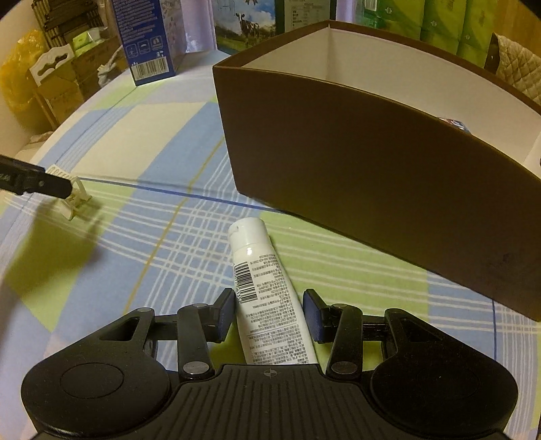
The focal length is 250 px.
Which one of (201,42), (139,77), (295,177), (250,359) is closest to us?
(250,359)

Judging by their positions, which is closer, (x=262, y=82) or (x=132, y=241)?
(x=262, y=82)

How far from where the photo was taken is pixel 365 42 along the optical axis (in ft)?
0.799

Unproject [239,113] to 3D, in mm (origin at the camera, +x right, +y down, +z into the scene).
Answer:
(-19, -77, 149)

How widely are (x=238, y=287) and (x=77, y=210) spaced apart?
22.9 centimetres

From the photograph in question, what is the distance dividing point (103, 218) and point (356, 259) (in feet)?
0.798

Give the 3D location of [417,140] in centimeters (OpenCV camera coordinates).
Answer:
(7.2, -4.6, 10.2)

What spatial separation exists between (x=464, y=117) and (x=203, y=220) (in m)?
0.360

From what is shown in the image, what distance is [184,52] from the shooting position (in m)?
0.494

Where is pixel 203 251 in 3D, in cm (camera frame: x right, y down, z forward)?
(-5.3, 1.4, 19.5)

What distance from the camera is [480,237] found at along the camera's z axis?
119mm

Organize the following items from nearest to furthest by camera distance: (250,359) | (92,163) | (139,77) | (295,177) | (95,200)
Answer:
1. (250,359)
2. (295,177)
3. (95,200)
4. (92,163)
5. (139,77)

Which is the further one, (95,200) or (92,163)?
(92,163)

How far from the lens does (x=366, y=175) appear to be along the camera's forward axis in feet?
0.456

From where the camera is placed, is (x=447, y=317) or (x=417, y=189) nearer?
(x=417, y=189)

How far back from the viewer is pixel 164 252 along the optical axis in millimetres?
196

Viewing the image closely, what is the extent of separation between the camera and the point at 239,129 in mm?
161

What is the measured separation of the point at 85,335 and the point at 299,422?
0.648ft

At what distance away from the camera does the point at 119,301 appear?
6.74 inches

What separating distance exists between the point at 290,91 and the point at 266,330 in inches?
4.91

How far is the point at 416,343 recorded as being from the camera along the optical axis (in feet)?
0.202

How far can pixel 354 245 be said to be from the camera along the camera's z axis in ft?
0.629

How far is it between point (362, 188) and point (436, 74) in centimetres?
24.8
